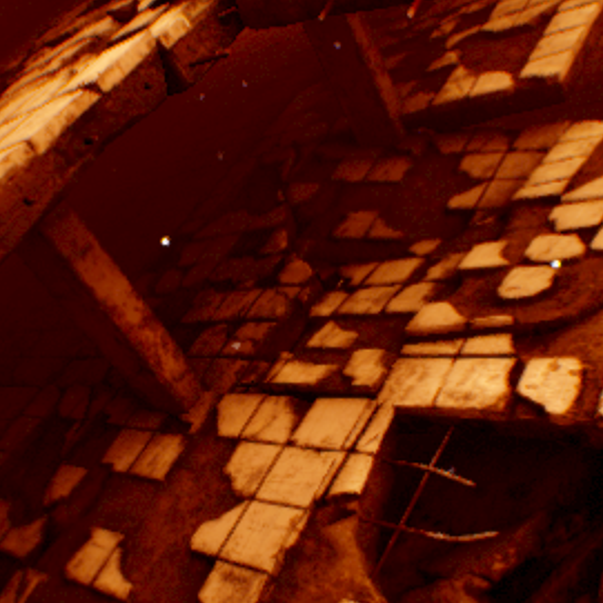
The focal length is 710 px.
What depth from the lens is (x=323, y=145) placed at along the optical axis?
10.8 meters

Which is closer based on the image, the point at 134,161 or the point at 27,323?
the point at 27,323

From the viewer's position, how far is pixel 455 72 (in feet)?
33.3

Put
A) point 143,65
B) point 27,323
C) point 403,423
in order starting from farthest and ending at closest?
point 27,323 > point 403,423 > point 143,65

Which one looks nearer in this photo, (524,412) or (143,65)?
(143,65)

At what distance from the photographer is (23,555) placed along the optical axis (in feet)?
20.5

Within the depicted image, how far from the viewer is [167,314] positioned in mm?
8946

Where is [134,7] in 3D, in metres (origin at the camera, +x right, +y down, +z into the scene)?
(-1.24, -2.07, 5.46)

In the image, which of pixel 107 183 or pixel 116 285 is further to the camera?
pixel 107 183

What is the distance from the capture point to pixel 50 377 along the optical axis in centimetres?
893

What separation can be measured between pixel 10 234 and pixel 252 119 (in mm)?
10033

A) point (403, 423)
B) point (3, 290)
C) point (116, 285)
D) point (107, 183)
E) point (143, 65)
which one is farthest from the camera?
point (107, 183)

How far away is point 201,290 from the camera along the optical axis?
355 inches

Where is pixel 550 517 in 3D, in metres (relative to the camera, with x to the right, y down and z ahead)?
(2.25, 2.02, 6.52)

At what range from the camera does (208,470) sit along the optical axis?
6.09 meters

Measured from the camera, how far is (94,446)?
23.9 feet

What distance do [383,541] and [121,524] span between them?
3500 mm

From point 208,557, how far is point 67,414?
344 cm

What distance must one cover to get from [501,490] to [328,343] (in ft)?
7.60

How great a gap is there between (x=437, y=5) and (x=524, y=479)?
8858mm

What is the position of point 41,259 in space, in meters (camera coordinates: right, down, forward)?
(-2.26, -0.33, 6.08)

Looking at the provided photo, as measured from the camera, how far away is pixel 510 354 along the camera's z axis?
5493 millimetres

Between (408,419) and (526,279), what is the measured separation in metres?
1.56
